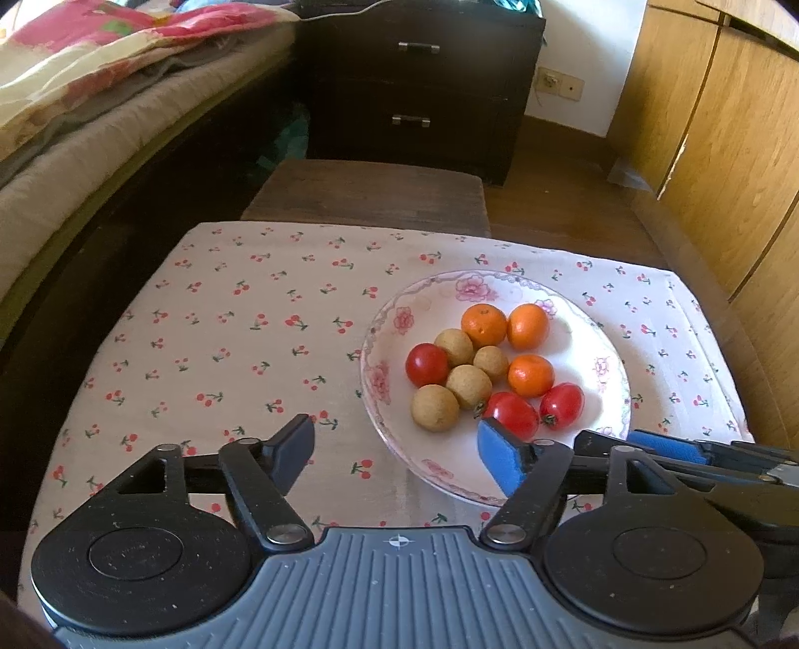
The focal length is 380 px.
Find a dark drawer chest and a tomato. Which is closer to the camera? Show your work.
Dark drawer chest: at (409, 82), depth ≈ 70.8 cm
Tomato: at (425, 363), depth ≈ 23.1 cm
Comparison: 23.1 < 70.8
Closer: tomato
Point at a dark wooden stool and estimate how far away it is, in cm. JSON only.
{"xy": [342, 192], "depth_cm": 40.5}
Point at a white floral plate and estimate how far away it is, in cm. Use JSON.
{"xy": [581, 354], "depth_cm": 25.8}
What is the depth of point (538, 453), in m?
0.097
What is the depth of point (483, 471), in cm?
20.9
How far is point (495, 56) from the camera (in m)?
0.639
